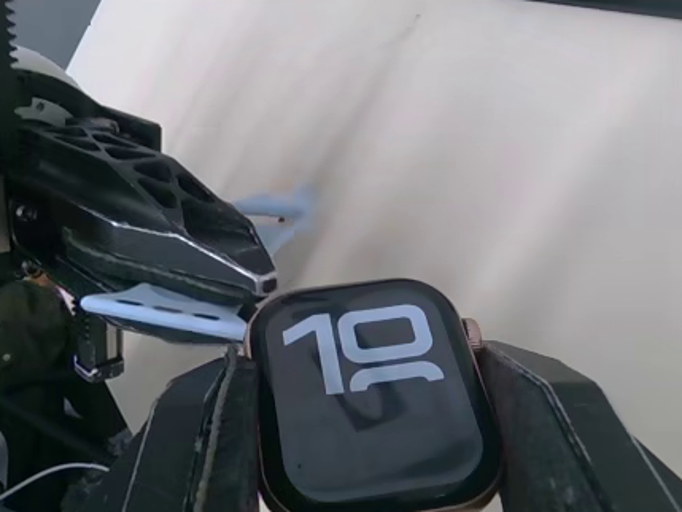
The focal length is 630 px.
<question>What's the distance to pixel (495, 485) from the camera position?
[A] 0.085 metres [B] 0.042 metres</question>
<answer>[A] 0.085 metres</answer>
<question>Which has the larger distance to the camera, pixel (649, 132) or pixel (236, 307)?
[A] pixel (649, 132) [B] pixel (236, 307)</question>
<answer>[A] pixel (649, 132)</answer>
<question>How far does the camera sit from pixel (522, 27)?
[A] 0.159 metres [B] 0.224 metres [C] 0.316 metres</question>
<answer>[B] 0.224 metres</answer>
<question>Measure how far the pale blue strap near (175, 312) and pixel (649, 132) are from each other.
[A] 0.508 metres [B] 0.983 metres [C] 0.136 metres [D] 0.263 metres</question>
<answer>[C] 0.136 metres</answer>
